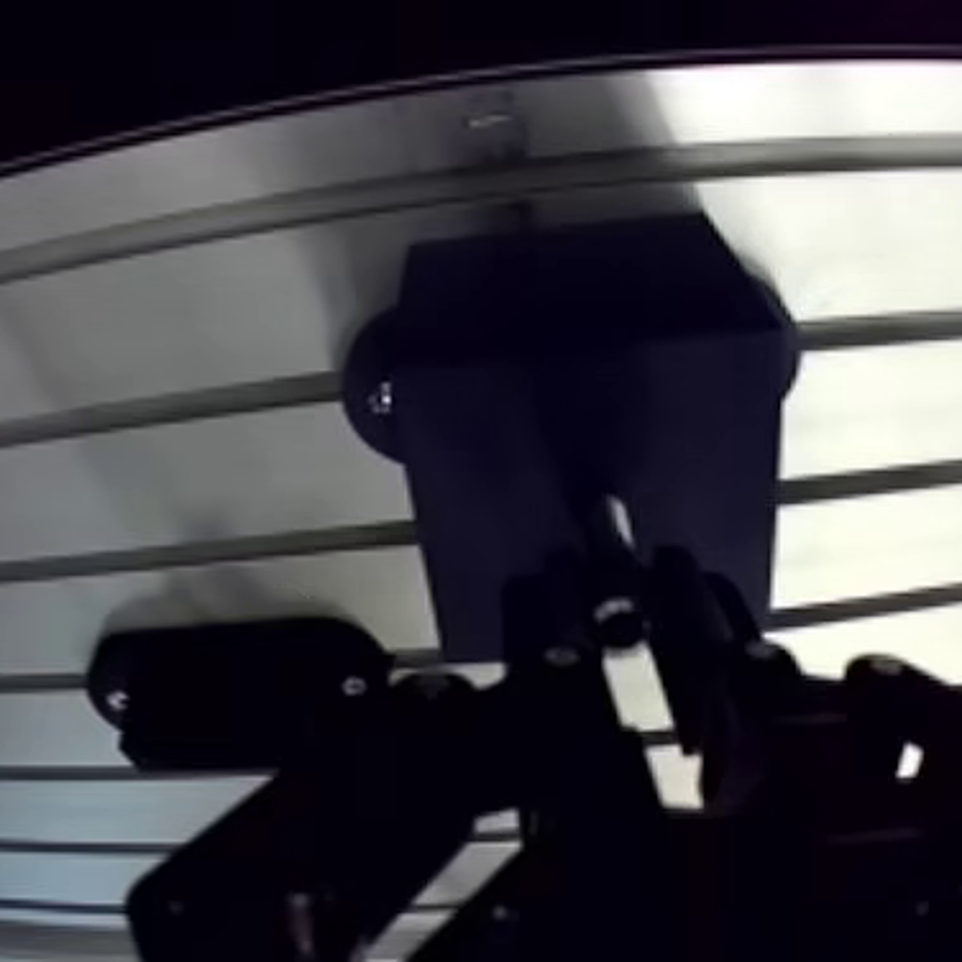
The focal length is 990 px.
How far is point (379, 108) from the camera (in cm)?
21.7
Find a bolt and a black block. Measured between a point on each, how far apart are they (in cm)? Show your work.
Bolt: pixel (610, 543), depth: about 18.4 cm
Black block: pixel (515, 359), depth: about 17.8 cm
Difference across the image: about 3.9 cm
Depth difference = 18.4 - 17.8 = 0.6 cm
Straight-line distance = sqrt(difference across the image^2 + depth difference^2) = sqrt(3.9^2 + 0.6^2) = 3.9 cm
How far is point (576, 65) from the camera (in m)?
0.214
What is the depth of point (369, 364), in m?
0.245
